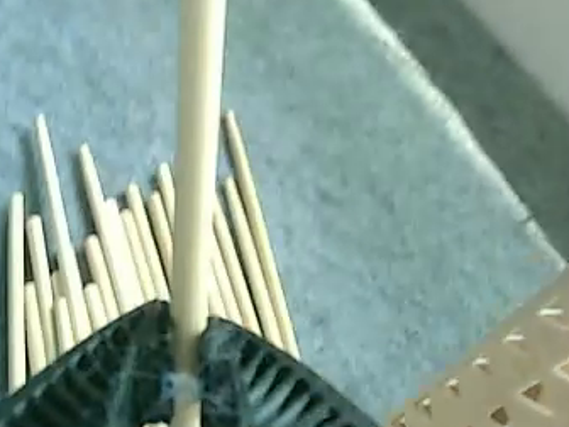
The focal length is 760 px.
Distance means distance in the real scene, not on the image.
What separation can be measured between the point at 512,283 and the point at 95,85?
226mm

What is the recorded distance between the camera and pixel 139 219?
31.0 centimetres

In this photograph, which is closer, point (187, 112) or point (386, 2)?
point (187, 112)

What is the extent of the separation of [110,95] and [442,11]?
0.875 feet

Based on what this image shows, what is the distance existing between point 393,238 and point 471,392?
15.2 cm

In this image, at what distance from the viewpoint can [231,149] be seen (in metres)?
0.358

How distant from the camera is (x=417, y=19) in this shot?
498 millimetres

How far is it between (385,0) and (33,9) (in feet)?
0.775

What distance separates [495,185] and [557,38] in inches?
5.27

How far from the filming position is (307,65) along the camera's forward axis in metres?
0.421

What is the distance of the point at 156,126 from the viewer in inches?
13.69

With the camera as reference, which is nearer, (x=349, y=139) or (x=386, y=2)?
(x=349, y=139)

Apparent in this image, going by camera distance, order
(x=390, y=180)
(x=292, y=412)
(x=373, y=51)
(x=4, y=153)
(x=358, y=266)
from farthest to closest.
(x=373, y=51)
(x=390, y=180)
(x=358, y=266)
(x=4, y=153)
(x=292, y=412)

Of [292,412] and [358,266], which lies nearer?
[292,412]

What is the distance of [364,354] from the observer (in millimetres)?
327

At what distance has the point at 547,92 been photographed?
0.516 meters

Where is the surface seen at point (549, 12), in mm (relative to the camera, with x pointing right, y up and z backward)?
(171, 130, -502)

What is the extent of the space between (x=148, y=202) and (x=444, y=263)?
0.496 ft

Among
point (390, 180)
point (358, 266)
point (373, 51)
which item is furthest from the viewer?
point (373, 51)

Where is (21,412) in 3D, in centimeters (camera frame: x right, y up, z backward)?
(-3.4, -2.5, -9.7)

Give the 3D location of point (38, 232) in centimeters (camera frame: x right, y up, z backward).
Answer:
(-9.3, -0.7, -28.4)

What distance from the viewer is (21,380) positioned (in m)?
0.252

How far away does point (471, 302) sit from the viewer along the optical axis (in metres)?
0.373
